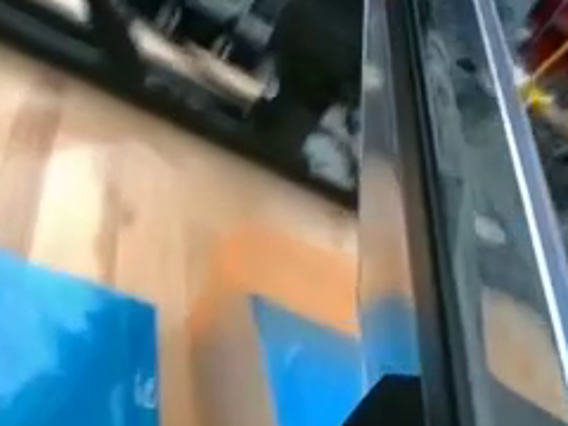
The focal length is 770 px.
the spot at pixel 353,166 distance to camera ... 68.8 centimeters
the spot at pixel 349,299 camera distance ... 47.4 centimeters
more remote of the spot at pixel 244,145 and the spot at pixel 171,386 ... the spot at pixel 244,145
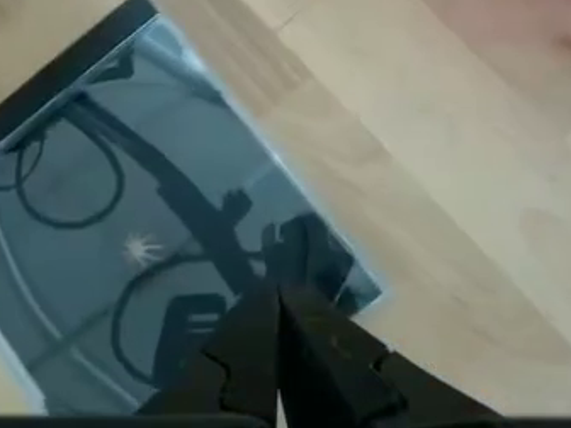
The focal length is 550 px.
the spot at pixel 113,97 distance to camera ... 21.2 centimeters
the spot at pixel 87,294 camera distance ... 20.4 centimeters
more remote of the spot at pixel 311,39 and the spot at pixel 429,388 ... the spot at pixel 311,39
